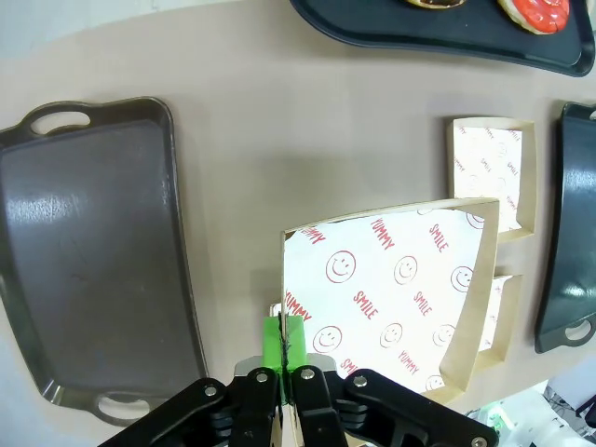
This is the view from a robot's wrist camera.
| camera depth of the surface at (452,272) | 16.8 cm |
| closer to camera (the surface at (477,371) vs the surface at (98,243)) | the surface at (98,243) |
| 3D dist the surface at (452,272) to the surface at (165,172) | 28.4 cm |
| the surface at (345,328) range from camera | 15.8 cm |
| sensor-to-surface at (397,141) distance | 34.3 cm |
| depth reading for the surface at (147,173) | 32.6 cm |
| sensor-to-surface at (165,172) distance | 32.8 cm |
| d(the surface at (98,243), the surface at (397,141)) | 35.2 cm |
